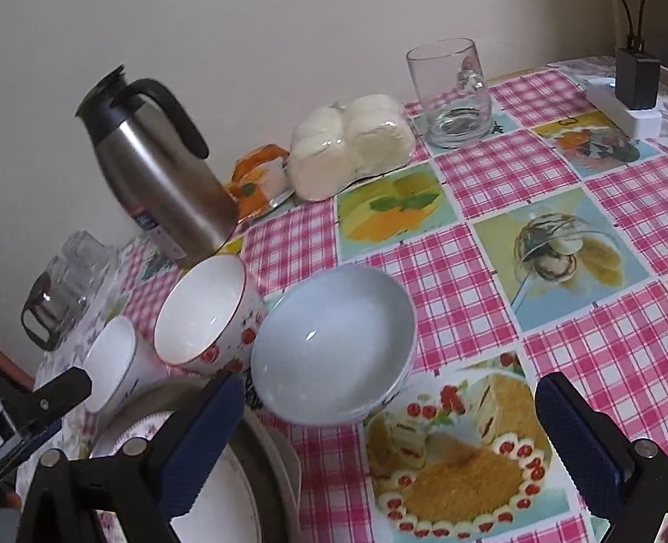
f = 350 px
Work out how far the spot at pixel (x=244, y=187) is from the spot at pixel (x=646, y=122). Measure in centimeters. ~49.0 cm
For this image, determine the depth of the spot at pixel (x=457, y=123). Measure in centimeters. ~36.0 cm
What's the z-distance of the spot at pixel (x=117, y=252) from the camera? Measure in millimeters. ~646 mm
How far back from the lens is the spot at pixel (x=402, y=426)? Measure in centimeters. ~21.1 cm
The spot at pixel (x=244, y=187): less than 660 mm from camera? yep
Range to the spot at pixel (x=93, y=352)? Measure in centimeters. ~33.9 cm
